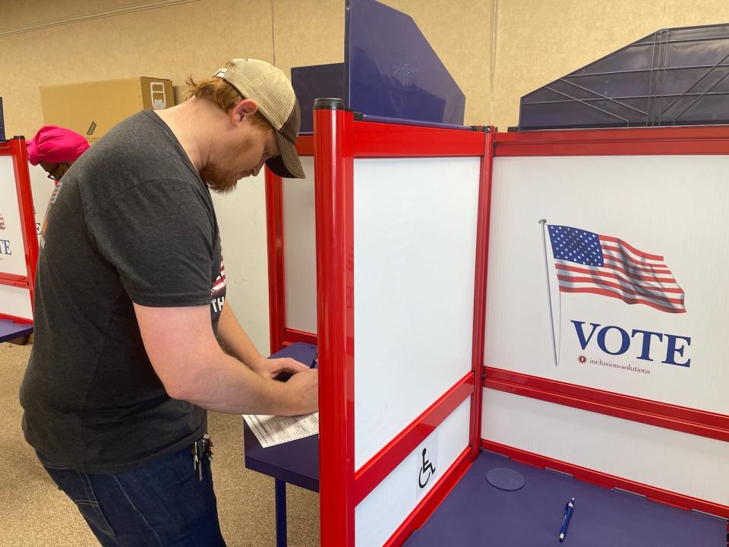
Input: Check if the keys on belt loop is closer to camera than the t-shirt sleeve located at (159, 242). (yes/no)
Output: no
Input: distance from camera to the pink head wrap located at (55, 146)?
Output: It's about 2.62 m away.
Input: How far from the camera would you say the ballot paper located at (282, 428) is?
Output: Somewhere near 1.70 m.
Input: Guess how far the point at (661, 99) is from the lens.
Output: Looks like 1.55 m.
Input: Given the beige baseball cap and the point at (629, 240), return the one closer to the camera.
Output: Closer: the beige baseball cap
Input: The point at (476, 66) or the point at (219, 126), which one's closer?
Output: the point at (219, 126)
